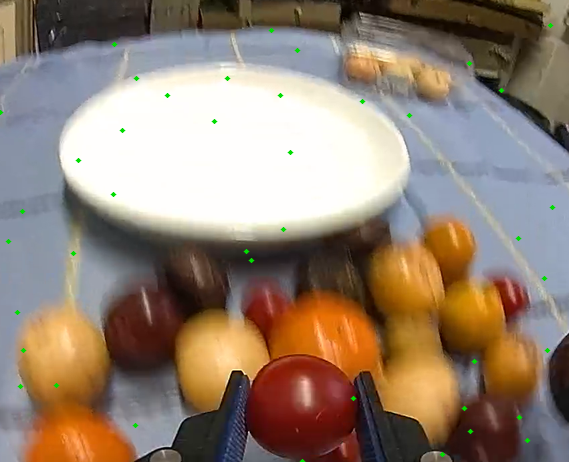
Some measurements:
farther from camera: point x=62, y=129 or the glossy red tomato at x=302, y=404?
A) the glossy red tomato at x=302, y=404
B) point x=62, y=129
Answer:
B
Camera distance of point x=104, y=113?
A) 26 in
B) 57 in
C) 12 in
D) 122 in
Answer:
C
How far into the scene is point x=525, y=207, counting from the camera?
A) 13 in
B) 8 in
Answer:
A
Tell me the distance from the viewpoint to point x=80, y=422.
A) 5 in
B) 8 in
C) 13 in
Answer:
A
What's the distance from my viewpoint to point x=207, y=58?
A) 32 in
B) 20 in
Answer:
B
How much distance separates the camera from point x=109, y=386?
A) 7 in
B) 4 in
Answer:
A
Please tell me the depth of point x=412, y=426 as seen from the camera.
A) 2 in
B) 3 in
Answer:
B
